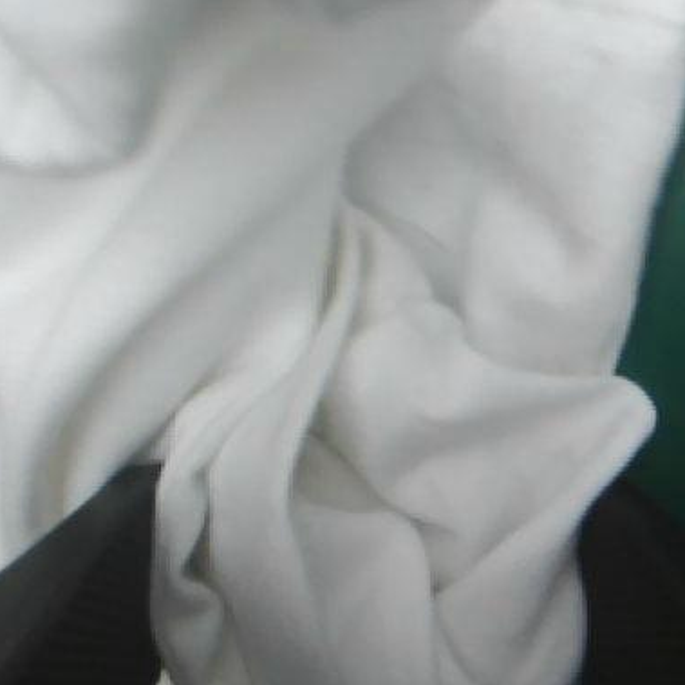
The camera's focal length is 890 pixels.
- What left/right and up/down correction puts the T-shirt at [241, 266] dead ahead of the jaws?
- 1.7 centimetres left, 3.7 centimetres up
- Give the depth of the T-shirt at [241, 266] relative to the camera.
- 11.4 centimetres
